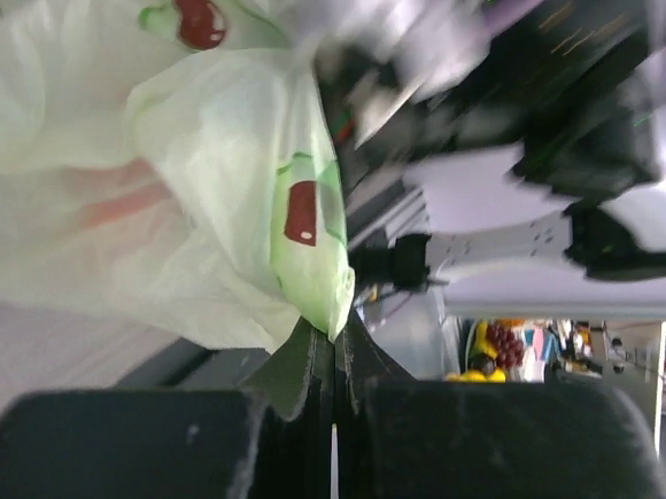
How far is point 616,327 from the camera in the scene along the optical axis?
3.343 feet

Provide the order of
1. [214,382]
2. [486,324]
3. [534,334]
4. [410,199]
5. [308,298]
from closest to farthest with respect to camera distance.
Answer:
[308,298] → [214,382] → [410,199] → [486,324] → [534,334]

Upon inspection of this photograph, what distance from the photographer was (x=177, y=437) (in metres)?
0.032

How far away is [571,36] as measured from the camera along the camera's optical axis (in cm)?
17.7

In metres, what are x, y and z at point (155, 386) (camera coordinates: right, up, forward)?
(-0.170, -0.131, 0.433)

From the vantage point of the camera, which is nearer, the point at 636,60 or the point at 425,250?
the point at 636,60

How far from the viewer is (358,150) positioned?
0.219m

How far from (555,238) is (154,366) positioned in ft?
1.425

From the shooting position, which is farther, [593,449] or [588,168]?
[588,168]

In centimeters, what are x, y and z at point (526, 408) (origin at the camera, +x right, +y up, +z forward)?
(1.4, -1.2, 3.3)

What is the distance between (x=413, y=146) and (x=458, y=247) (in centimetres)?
36.9

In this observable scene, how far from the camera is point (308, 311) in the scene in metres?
0.120

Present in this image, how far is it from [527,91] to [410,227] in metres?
0.715

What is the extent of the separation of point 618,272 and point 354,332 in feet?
1.392

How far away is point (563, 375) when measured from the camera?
56.47 inches

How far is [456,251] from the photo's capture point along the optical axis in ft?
1.935

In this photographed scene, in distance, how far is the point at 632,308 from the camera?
0.797 m

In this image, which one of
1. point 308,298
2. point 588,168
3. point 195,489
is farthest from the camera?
point 588,168

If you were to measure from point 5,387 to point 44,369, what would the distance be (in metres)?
0.027

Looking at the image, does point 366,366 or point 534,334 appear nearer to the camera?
point 366,366

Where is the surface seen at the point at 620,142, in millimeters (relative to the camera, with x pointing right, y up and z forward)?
(154, 57, 236)

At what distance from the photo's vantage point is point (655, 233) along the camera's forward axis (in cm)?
38.2

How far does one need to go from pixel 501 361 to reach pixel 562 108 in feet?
3.239
